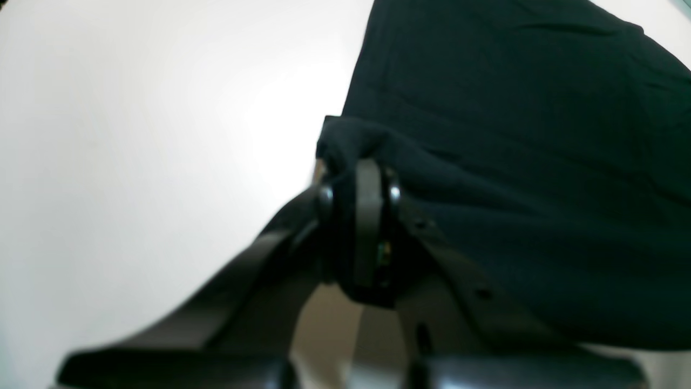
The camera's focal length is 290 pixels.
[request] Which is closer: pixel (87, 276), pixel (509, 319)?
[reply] pixel (509, 319)
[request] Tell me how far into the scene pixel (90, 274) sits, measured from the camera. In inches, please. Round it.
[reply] 7
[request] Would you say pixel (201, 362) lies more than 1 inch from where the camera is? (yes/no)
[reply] yes
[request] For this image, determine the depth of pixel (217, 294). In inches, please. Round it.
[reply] 2
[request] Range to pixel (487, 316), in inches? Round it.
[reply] 2
